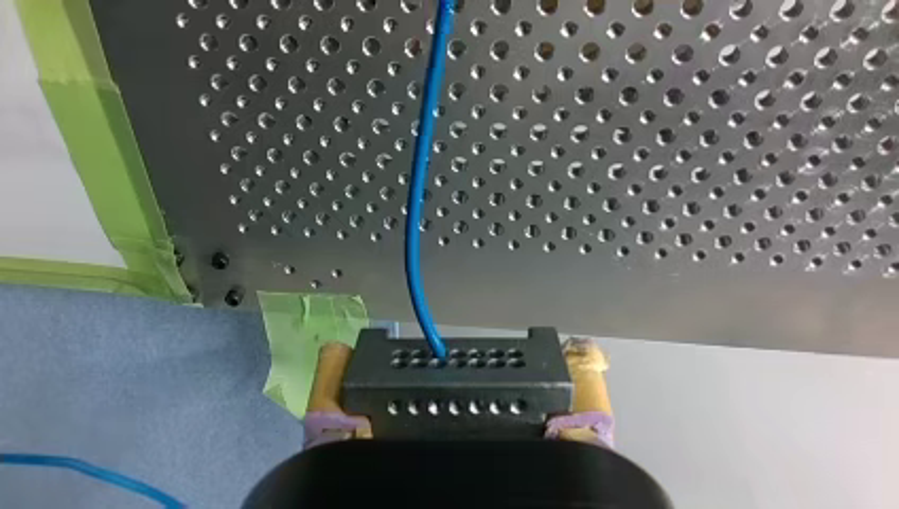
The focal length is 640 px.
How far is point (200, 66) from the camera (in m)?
0.316
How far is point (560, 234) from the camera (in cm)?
35.1
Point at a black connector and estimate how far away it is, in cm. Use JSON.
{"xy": [456, 382], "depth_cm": 10.8}
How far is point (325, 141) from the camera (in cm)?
33.6
